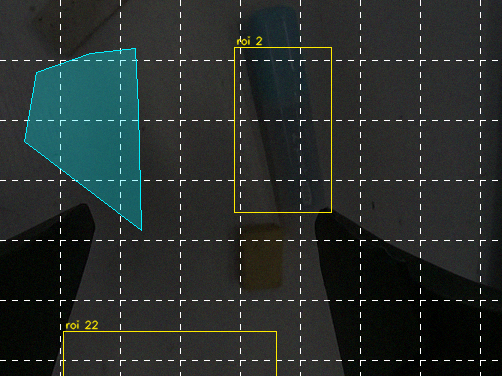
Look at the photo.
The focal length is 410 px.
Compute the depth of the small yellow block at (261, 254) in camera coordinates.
About 8.5 inches.
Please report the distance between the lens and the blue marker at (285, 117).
About 7.7 inches.
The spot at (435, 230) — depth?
About 10.0 inches.
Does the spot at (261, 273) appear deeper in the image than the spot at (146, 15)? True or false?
True.
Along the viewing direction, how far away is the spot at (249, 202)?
About 8.6 inches.
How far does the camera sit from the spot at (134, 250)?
About 8.2 inches.
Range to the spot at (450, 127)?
About 9.4 inches.
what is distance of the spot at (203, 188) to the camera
About 8.3 inches.
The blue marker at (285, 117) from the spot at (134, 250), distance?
About 4.0 inches.
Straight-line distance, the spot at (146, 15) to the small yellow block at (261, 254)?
About 5.1 inches.
